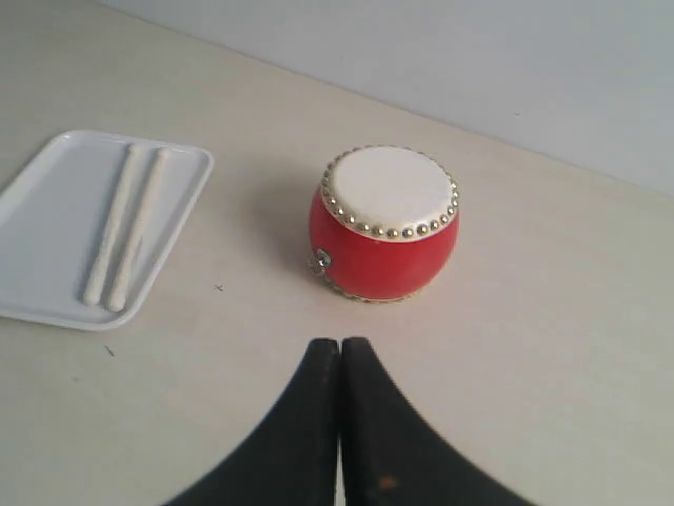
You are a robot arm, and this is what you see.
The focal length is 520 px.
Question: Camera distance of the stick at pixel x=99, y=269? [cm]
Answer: 49.1 cm

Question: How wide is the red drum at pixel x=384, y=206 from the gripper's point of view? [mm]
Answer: 127 mm

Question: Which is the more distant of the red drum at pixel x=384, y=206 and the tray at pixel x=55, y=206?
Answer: the tray

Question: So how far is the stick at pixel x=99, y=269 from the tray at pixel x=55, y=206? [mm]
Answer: 108 mm

